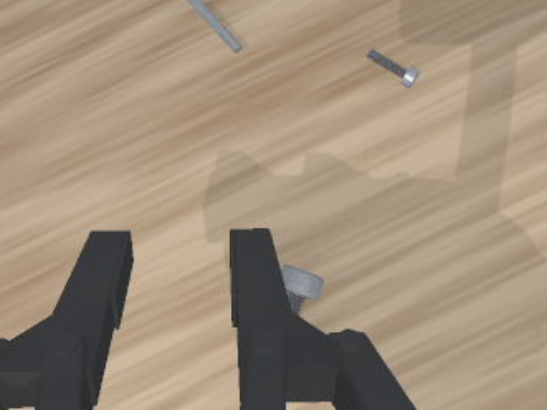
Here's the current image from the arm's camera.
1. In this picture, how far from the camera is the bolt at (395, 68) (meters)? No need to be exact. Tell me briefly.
Close to 0.21 m.
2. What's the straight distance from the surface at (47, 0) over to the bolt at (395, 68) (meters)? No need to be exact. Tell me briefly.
Around 0.15 m, point to point.
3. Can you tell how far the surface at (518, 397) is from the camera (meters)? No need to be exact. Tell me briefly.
The surface at (518, 397) sits about 0.19 m away.
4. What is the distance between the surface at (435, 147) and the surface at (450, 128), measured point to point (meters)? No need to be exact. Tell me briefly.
My estimate is 0.01 m.
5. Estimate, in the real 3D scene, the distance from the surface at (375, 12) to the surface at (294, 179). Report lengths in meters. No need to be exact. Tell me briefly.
Roughly 0.08 m.
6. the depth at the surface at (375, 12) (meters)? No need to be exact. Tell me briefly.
It's about 0.22 m away.
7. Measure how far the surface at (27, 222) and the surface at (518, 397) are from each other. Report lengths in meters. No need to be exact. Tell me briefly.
Straight line: 0.19 m.
